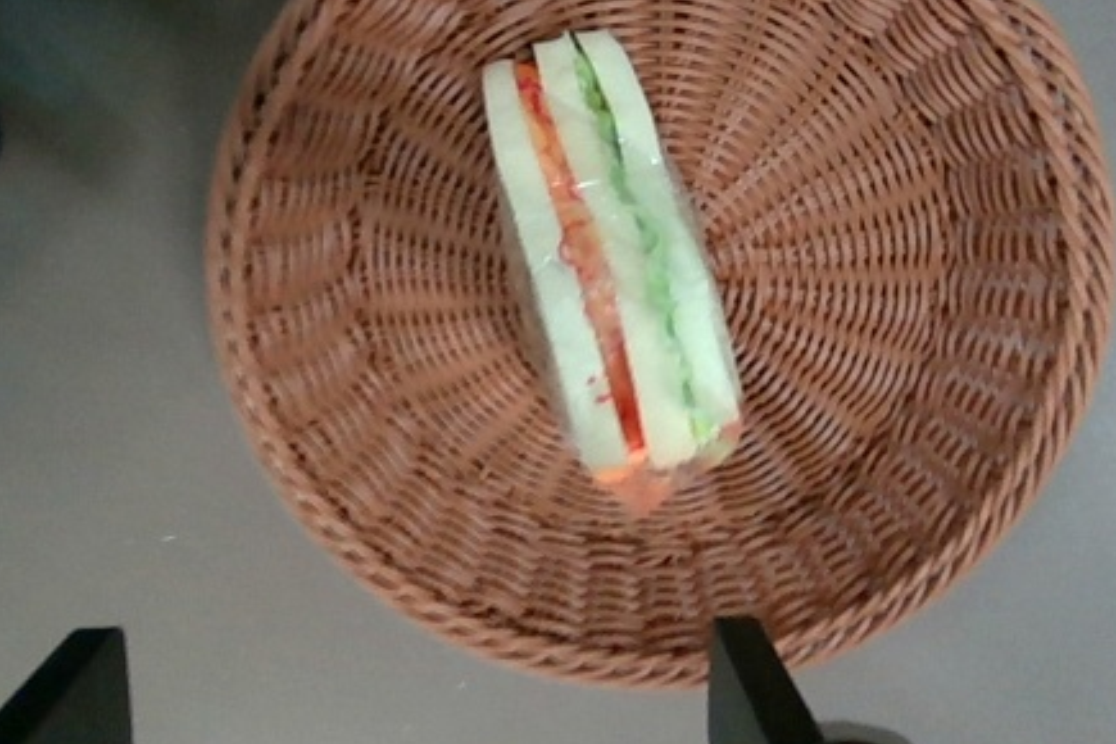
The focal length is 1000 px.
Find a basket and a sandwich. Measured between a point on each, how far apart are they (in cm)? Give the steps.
Basket: at (906, 486), depth: about 36.3 cm
Sandwich: at (609, 273), depth: about 28.0 cm
Difference across the image: about 13.6 cm
Depth difference = 36.3 - 28.0 = 8.3 cm
Distance = sqrt(difference across the image^2 + depth difference^2) = sqrt(13.6^2 + 8.3^2) = 15.9 cm
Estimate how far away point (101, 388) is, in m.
0.401
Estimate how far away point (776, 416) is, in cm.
37.8
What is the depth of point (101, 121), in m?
0.371
